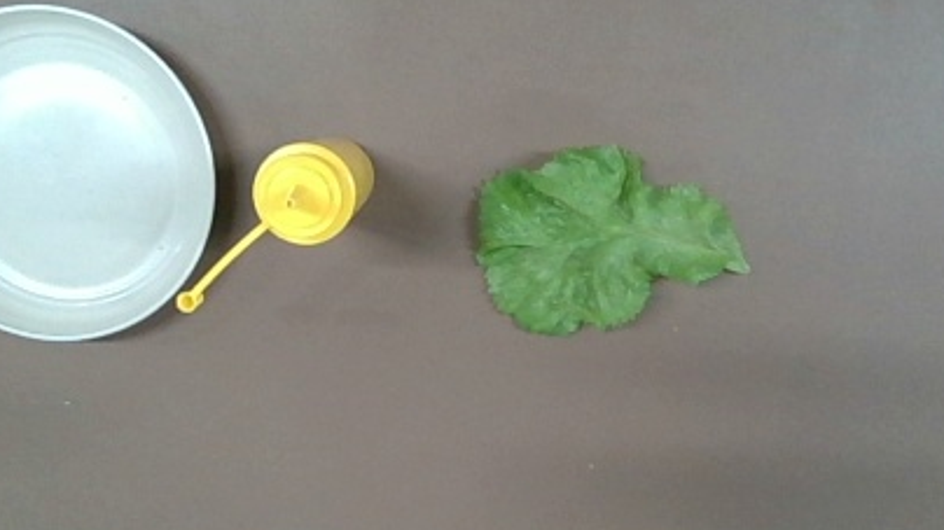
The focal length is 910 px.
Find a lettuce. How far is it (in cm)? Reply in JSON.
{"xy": [606, 236], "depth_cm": 55.6}
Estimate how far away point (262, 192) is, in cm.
41.6
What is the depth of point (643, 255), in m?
0.55
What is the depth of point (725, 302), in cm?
57.4
